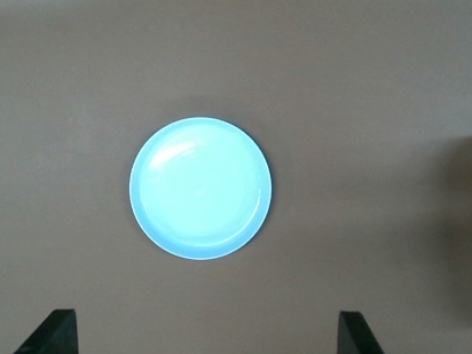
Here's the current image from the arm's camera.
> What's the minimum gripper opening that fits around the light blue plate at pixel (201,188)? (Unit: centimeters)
About 18.6 cm.
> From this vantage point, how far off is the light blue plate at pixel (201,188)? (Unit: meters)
That's 0.591 m.
